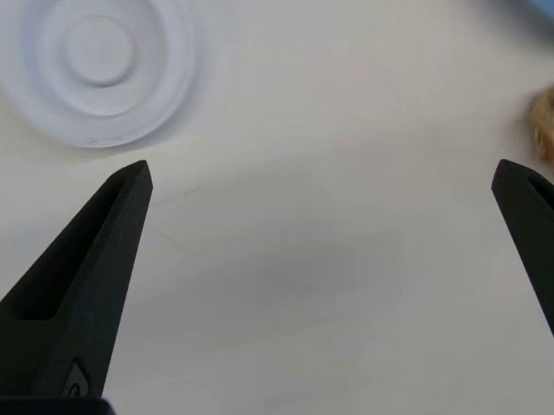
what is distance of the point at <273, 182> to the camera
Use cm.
~29.4 cm

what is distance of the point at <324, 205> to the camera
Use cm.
~29.8 cm

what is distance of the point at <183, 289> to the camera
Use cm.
~30.0 cm

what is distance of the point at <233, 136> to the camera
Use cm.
~28.7 cm

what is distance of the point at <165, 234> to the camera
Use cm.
~29.3 cm

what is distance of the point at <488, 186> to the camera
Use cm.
~30.5 cm

